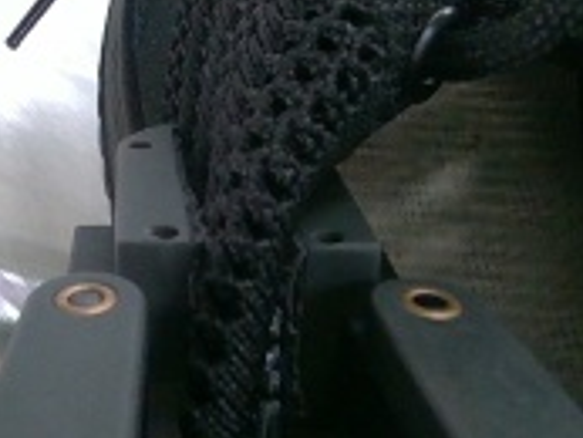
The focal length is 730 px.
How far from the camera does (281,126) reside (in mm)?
90

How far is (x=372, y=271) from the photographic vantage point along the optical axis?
0.286 ft

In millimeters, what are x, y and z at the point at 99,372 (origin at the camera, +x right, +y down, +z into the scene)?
(-18, 14, 66)

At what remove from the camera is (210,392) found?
82 millimetres

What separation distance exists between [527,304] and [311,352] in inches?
4.04

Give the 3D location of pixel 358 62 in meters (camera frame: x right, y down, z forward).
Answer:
(0.008, -0.019, 0.089)

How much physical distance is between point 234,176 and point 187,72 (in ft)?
0.118

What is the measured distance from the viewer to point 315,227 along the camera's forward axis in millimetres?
89

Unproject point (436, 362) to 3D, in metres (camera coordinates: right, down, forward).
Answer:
(0.013, 0.013, 0.072)

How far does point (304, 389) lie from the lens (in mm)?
87

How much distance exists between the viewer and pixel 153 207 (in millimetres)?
91

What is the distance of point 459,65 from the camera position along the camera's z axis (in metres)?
0.093

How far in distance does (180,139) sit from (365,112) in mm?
36

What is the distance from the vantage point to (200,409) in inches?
3.25

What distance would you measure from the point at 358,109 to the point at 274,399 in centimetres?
3.5

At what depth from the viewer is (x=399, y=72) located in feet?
0.299

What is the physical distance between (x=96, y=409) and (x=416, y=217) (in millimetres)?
129
